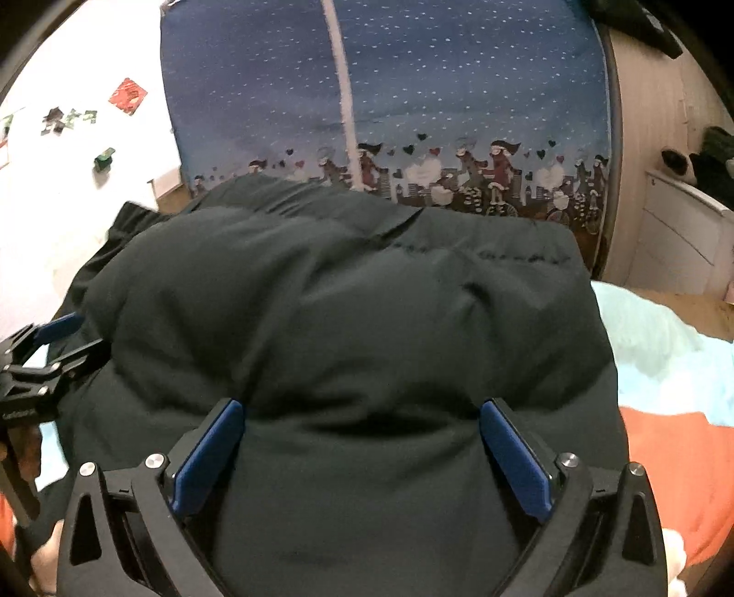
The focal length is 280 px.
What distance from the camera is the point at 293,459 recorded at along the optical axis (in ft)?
0.316

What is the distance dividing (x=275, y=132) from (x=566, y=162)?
0.838m

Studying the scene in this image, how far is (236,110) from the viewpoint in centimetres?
65.1

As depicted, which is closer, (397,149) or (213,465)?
(213,465)

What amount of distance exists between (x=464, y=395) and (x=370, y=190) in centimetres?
72.6

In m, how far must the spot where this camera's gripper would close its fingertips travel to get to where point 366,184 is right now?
0.710

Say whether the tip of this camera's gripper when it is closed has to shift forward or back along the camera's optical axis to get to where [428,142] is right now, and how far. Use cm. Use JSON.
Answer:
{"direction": "forward", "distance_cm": 47.2}

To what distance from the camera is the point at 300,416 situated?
0.348ft

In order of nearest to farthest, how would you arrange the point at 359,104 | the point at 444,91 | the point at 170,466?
the point at 170,466, the point at 444,91, the point at 359,104

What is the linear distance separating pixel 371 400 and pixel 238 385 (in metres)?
0.056

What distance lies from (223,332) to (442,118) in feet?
2.371

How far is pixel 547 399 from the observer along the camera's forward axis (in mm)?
106

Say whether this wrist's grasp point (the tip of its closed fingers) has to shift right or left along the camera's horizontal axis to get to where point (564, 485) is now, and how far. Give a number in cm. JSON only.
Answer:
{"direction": "right", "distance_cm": 5.5}

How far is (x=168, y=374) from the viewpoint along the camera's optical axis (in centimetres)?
10.7

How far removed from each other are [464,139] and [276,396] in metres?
0.733

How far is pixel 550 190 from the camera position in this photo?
593mm

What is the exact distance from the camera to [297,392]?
104 mm

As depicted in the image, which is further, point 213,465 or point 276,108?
point 276,108

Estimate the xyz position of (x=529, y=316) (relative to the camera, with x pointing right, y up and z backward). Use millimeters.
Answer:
(73, 2, -108)

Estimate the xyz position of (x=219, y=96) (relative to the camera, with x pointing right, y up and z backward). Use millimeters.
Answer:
(-473, 744, -627)

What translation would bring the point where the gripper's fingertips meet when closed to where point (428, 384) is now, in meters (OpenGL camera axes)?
(0.024, 0.012, 0.028)

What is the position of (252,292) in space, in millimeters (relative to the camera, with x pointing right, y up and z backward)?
(-44, 11, -108)

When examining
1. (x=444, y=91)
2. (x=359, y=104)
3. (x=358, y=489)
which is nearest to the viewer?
(x=358, y=489)

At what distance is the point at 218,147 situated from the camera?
0.760m

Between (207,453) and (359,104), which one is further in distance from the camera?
(359,104)

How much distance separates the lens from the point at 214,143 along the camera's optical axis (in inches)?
29.72

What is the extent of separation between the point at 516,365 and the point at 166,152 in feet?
5.829
